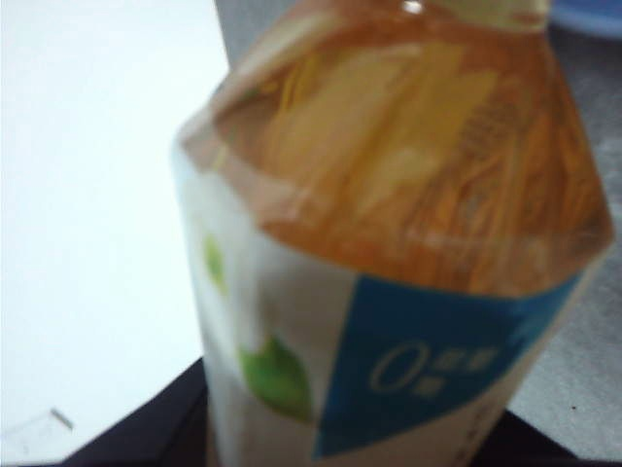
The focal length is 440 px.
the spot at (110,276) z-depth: 26.2 in
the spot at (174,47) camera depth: 20.2 in
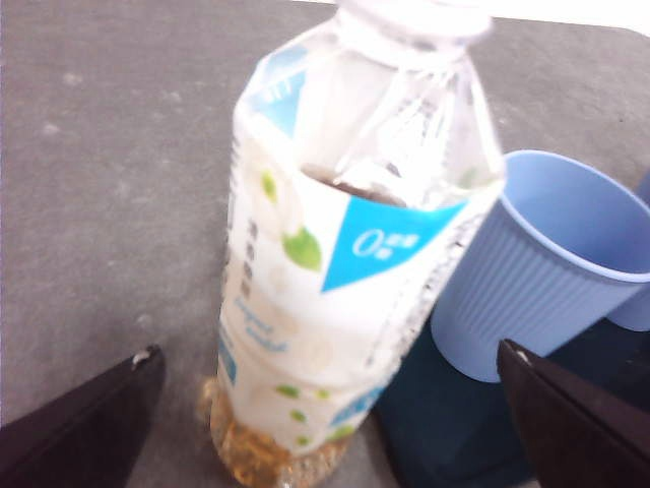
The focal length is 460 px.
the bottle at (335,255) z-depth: 3.8 in
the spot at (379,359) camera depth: 5.1 in
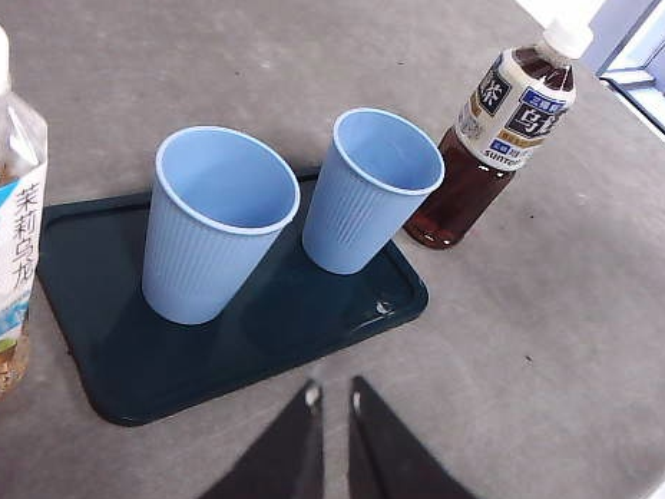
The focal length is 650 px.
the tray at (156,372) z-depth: 15.6 in
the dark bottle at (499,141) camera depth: 19.1 in
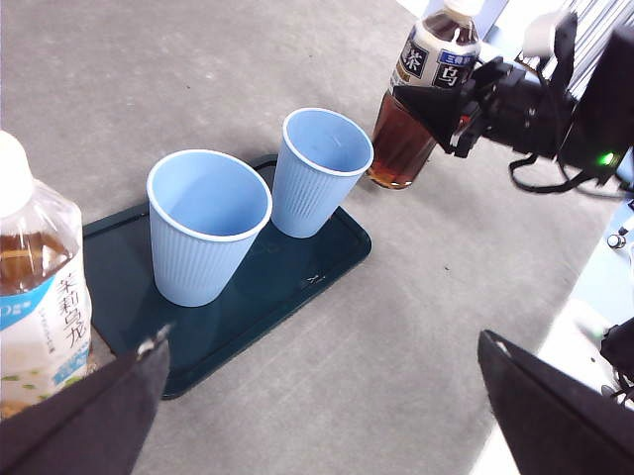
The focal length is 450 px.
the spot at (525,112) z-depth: 15.2 in
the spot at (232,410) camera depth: 13.3 in
